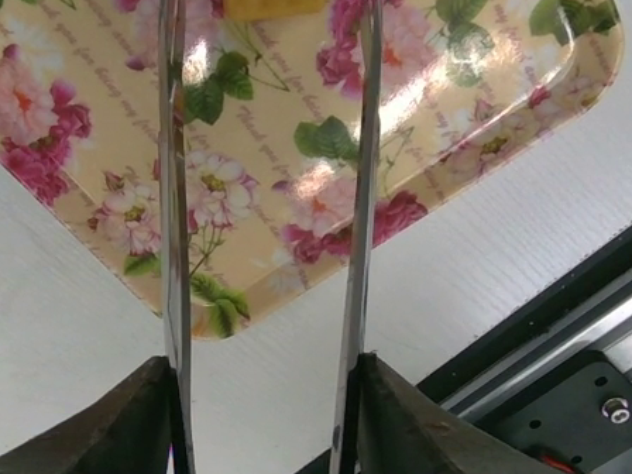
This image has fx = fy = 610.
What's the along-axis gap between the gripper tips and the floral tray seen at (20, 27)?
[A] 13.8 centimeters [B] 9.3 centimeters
A
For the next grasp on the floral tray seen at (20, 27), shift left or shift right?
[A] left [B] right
A
